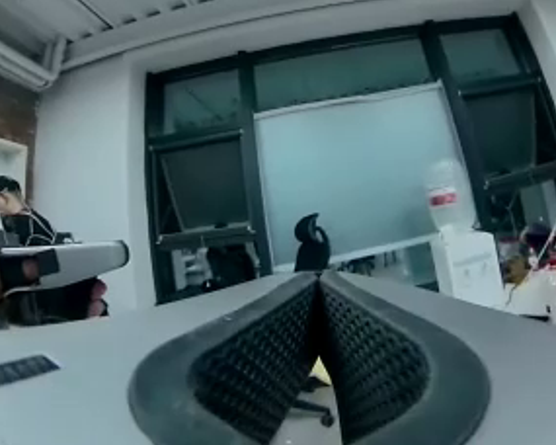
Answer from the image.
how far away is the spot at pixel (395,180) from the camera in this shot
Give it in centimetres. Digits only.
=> 211
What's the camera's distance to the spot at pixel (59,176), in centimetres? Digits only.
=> 226
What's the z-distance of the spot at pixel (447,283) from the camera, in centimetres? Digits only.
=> 156
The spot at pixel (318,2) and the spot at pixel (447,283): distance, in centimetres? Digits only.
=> 208
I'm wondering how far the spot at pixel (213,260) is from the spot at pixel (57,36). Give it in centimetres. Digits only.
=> 237
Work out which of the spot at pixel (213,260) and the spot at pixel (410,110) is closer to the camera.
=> spot at pixel (410,110)
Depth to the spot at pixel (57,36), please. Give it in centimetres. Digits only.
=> 201
